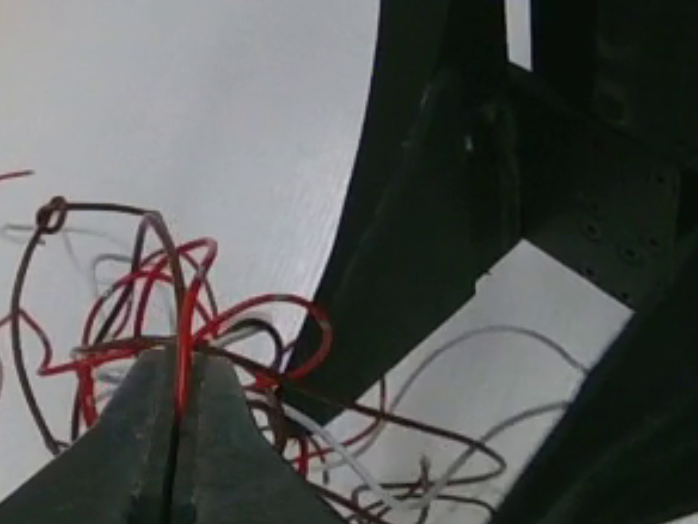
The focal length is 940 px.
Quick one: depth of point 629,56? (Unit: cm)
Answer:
16.9 centimeters.
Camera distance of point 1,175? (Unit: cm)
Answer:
38.9 centimeters.
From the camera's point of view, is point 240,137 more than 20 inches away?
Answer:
No.
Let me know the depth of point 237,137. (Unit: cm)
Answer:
39.7 centimeters.
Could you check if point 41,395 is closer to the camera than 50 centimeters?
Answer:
Yes.
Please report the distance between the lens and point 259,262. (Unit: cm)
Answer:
37.7 centimeters.
